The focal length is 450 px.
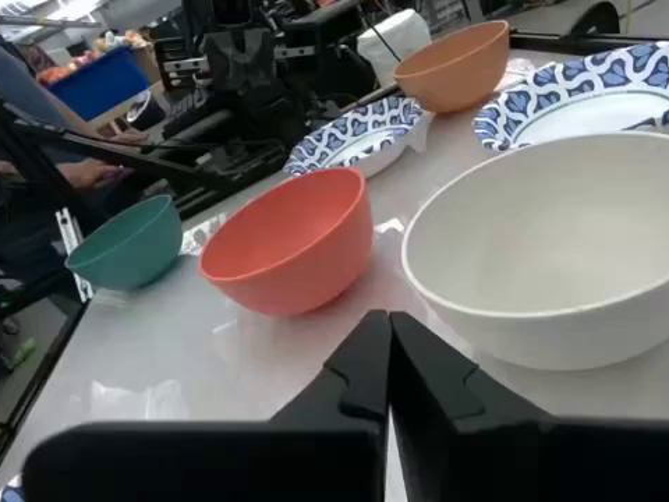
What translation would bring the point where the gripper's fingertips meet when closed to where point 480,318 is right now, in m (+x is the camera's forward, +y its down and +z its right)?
(0.073, 0.009, 0.047)

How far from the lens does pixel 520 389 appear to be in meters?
0.213

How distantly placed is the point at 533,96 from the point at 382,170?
177mm

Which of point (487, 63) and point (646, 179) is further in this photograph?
point (487, 63)

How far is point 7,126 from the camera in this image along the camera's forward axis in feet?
2.137

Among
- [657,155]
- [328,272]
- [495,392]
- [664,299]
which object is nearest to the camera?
[495,392]

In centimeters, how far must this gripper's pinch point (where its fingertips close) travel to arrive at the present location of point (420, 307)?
20.9

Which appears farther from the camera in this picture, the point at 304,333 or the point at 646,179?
the point at 304,333

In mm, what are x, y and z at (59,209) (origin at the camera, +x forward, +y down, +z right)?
(723, -66, -443)

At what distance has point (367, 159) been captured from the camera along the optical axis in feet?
1.609

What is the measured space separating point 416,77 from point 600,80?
20.9 centimetres

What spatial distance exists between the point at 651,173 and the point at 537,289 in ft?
0.266

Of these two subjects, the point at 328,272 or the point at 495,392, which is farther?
the point at 328,272

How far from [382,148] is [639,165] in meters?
0.292

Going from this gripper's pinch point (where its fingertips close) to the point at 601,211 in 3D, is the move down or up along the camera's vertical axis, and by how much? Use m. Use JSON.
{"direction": "up", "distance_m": 0.042}

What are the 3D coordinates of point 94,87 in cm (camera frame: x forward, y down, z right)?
(273.3, -99.8, -146.5)

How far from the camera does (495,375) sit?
22.5 cm

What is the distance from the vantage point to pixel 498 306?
9.90 inches

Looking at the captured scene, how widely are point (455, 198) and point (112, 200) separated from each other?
0.691 metres

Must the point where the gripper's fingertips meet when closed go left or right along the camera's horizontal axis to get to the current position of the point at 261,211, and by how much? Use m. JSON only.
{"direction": "left", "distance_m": 0.081}

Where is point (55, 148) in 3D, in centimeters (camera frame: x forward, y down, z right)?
(69.3, -15.8, -43.2)

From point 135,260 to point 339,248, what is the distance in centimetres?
33.0

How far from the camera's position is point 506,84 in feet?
1.938

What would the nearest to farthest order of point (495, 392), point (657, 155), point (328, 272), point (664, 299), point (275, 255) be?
point (495, 392)
point (664, 299)
point (657, 155)
point (328, 272)
point (275, 255)

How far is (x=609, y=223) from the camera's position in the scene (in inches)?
9.91

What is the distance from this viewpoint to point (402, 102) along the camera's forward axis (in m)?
0.574

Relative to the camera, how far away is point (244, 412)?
303 mm
